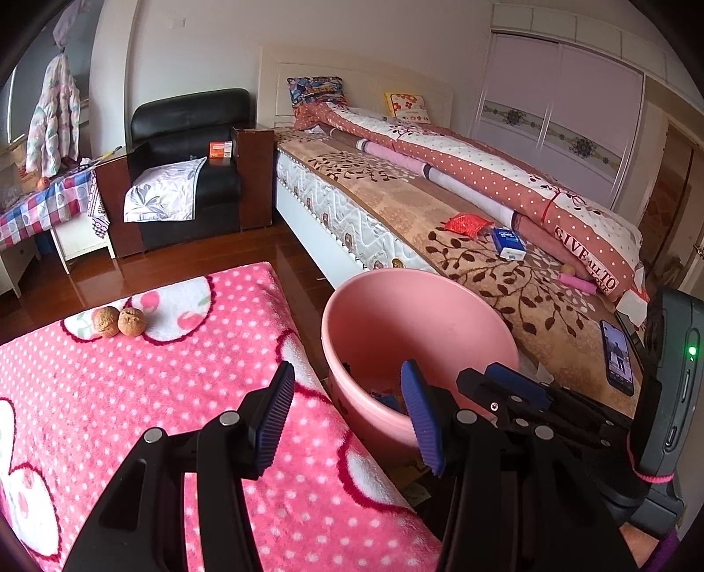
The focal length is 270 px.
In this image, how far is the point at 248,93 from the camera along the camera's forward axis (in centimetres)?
131.6

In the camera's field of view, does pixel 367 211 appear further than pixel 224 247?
No

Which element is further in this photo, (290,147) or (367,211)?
(290,147)

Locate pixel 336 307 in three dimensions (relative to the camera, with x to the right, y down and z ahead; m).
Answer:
(-0.015, 0.009, 0.295)

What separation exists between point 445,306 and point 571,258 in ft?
1.189

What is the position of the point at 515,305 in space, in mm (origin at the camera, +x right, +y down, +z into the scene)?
(269, 10, 383)

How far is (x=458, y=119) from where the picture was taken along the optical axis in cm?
220.0

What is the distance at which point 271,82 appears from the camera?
4.269ft

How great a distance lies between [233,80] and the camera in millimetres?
1256

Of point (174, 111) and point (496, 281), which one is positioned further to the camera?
point (174, 111)

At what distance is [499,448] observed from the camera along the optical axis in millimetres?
62

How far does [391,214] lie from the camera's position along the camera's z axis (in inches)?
23.41

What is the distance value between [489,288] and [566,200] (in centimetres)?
30.8

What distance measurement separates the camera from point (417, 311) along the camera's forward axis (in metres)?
0.384

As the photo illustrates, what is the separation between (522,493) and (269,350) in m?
0.248

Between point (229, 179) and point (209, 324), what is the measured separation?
3.685 feet

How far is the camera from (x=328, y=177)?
30.86 inches
